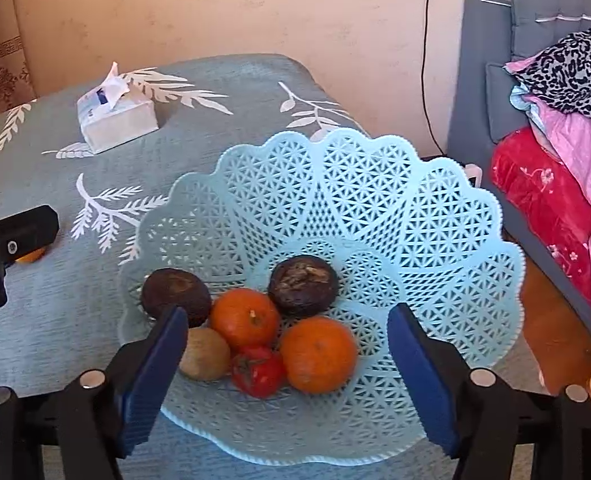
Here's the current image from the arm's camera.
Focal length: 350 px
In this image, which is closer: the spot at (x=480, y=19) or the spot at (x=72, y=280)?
spot at (x=72, y=280)
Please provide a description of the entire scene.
A light blue perforated plastic basket with a scalloped rim stands on a table covered by a grey cloth with a pale leaf pattern, and it holds several fruits and vegetables. Dark gripper fingers extend into view from the lower edge, and a tissue box rests farther back on the table. To the right, a grey piece of furniture is covered with red, pink and black-and-white fabrics.
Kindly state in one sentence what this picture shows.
The picture shows a gripper positioned over a light blue openwork basket of assorted produce on a cloth-covered table.
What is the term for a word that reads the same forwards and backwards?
Such a word is called a palindrome.
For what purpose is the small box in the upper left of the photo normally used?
Dispensing paper tissues.
